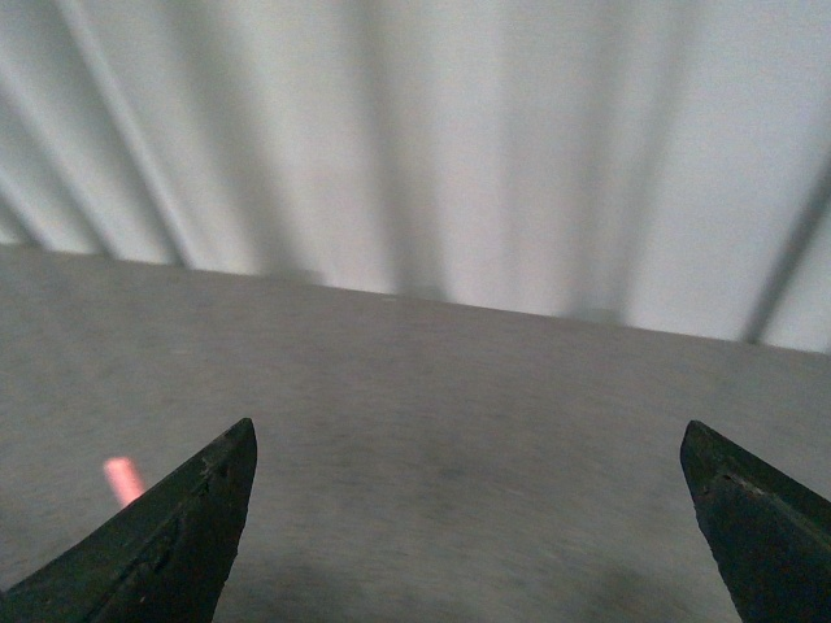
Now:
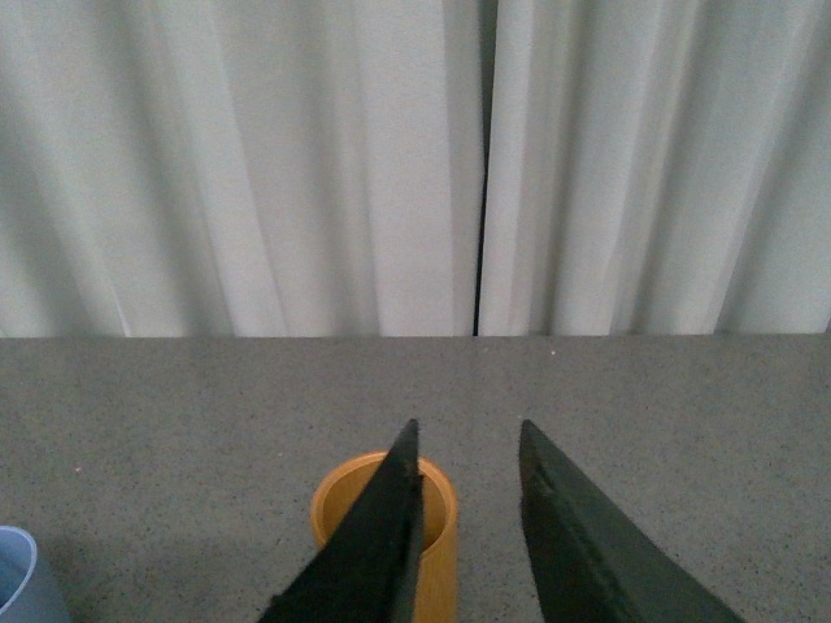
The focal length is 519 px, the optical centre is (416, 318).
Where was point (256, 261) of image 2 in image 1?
[489, 223]
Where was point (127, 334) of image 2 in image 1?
[331, 281]
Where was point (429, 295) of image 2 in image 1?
[712, 285]
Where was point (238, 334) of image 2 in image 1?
[450, 295]
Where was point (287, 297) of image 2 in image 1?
[519, 267]
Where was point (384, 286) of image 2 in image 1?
[651, 266]
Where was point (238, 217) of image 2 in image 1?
[476, 170]
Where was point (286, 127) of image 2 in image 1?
[565, 50]
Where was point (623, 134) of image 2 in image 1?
out of view
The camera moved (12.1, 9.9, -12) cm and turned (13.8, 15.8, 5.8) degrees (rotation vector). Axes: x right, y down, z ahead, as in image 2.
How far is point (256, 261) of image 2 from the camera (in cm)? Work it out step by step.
Same point in image 1: (489, 223)
Lens distortion: small
Without the rotation = (489, 223) rotated by (-13.8, -15.8, -5.8) degrees = (341, 350)
Disparity in y = 350 - 261 = 89 px
Pixels from centre = 350 - 318 = 32 px
Depth = (focal length × move down - pixels from centre × move ahead) / disparity = (519 × 9.9 - 32 × (-12)) / 89 = (5138.1 - (-384)) / 89 = 5522.1 / 89 = 62.0 cm
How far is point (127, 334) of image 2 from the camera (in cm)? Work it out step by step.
Same point in image 1: (331, 281)
Lens distortion: small
Without the rotation = (331, 281) rotated by (-13.8, -15.8, -5.8) degrees = (173, 428)
Disparity in y = 428 - 334 = 94 px
Pixels from centre = 428 - 318 = 110 px
Depth = (focal length × move down - pixels from centre × move ahead) / disparity = (519 × 9.9 - 110 × (-12)) / 94 = (5138.1 - (-1320)) / 94 = 6458.1 / 94 = 68.7 cm
